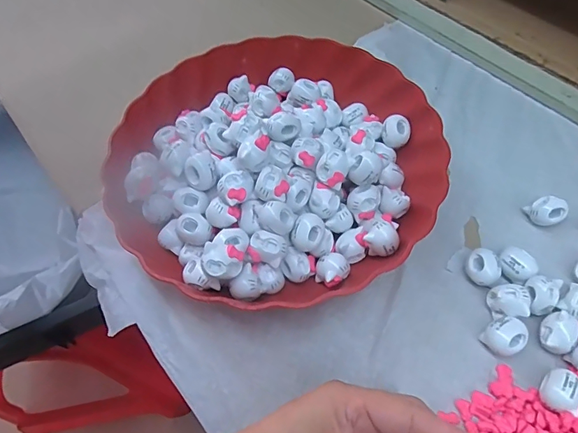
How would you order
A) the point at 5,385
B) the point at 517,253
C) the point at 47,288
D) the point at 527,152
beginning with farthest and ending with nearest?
the point at 5,385 → the point at 47,288 → the point at 527,152 → the point at 517,253

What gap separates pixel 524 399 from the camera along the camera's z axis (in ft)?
0.85

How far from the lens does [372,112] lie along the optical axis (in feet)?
1.23

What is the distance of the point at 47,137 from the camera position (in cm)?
47.1

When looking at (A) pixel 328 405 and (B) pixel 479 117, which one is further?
(B) pixel 479 117

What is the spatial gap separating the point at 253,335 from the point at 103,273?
4.86 inches

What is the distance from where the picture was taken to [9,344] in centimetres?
47.9

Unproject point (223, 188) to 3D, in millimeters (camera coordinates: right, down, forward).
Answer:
(-44, -19, 288)

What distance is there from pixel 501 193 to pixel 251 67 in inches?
9.41

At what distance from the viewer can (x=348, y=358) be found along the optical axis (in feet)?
0.91

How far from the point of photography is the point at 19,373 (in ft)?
3.19

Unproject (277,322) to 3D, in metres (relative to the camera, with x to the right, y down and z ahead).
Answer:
(-0.007, 0.070, 0.287)

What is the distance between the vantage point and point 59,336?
52.5 cm

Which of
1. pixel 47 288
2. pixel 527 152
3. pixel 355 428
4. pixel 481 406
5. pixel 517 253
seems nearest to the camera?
pixel 355 428

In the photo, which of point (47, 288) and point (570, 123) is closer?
point (570, 123)

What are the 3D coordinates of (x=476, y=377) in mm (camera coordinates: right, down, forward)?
(118, 101, 272)

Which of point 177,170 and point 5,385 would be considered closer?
point 177,170

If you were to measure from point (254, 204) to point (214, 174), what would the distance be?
35 millimetres

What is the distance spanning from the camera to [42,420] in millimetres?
875

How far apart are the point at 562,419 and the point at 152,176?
303mm

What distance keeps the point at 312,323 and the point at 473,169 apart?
18.8 centimetres

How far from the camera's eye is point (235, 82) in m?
0.38

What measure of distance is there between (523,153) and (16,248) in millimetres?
665
